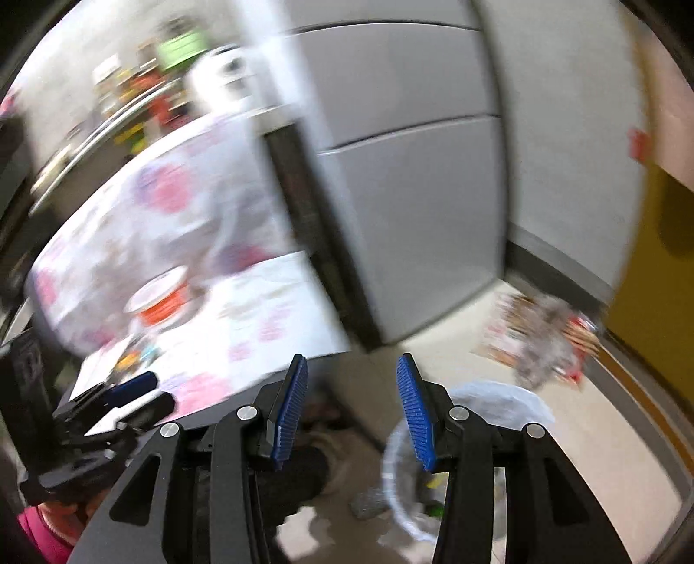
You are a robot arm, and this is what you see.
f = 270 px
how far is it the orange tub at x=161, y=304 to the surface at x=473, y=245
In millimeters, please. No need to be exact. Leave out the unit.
824
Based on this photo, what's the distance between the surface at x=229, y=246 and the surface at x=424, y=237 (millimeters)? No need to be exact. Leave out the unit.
471
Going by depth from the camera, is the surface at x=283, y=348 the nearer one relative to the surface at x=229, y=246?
yes
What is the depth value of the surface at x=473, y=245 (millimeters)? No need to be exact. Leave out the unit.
749
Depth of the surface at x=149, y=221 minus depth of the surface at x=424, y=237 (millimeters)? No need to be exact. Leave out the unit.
-227
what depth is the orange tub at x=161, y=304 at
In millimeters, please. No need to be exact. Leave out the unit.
407
